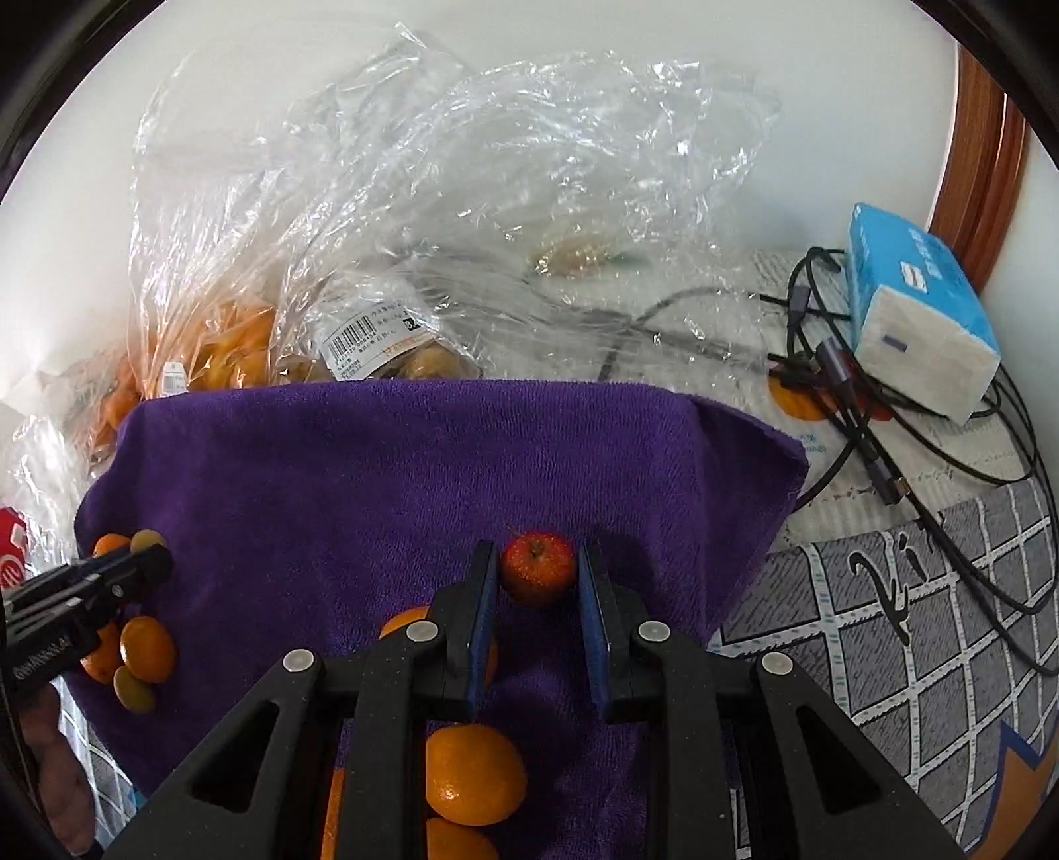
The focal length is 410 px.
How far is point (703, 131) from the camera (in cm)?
12.7
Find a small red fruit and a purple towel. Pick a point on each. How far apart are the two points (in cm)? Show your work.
Small red fruit: pixel (538, 569), depth ≈ 11.7 cm
Purple towel: pixel (398, 477), depth ≈ 15.6 cm
Offset in the image plane ≈ 6.1 cm
Depth offset = 15.6 − 11.7 = 3.9 cm
Distance = √(offset in the image plane² + depth offset²) = √(6.1² + 3.9²) = 7.2 cm
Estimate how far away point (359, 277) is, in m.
0.171
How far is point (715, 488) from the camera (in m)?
0.119
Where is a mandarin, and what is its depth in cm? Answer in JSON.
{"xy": [474, 771], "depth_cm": 8.1}
